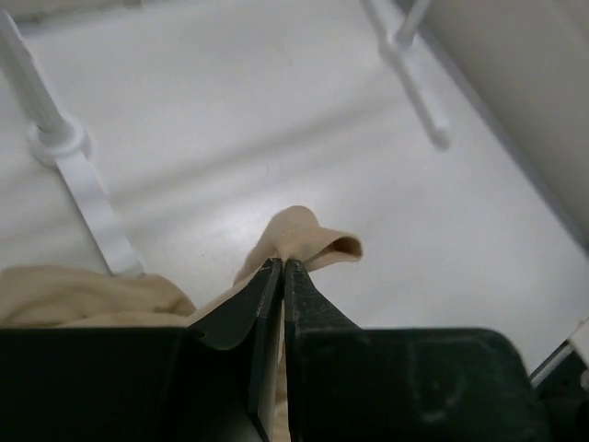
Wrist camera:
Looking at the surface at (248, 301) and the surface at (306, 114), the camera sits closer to the surface at (248, 301).
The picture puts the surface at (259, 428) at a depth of 7.9 cm.
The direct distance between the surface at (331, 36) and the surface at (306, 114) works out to 16.4 cm.
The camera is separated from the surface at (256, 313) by 8.8 cm.
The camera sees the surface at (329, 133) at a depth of 51.1 cm.
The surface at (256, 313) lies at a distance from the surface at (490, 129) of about 63.9 cm.
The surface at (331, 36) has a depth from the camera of 57.5 cm.
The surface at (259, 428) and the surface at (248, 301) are 3.0 cm apart.
